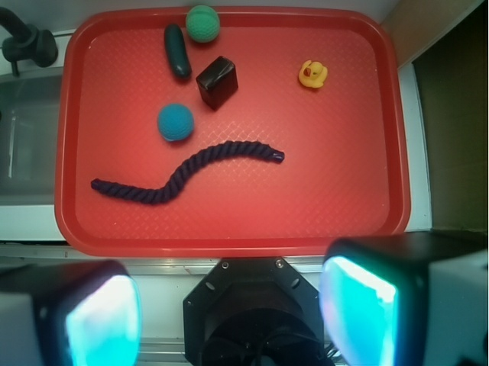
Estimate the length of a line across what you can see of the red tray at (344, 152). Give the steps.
Actual size: about 41.0 cm
Edge pixels: (58, 132), (403, 132)
Apparent size = 403 - 58 = 345 px
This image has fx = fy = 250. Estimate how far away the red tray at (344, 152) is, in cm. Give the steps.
Depth = focal length * actual size / apparent size = 250 * 41.0 / 345 = 29.7 cm
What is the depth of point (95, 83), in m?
0.302
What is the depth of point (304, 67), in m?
0.295
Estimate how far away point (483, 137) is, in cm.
22.6
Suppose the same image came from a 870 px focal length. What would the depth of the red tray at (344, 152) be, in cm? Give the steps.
Depth = focal length * actual size / apparent size = 870 * 41.0 / 345 = 103.4 cm
